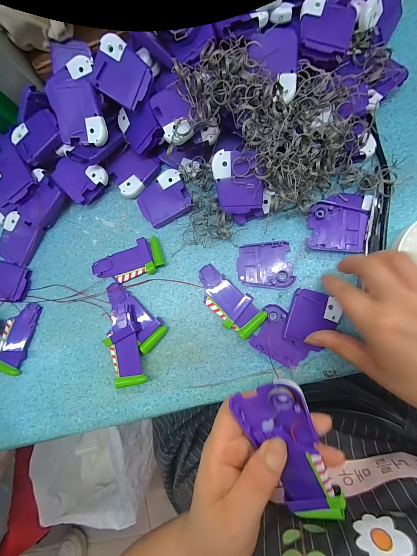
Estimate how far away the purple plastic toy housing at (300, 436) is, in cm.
18.3
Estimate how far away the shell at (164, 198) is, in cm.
29.6
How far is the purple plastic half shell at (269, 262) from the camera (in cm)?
28.0
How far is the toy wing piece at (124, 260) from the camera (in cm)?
30.0
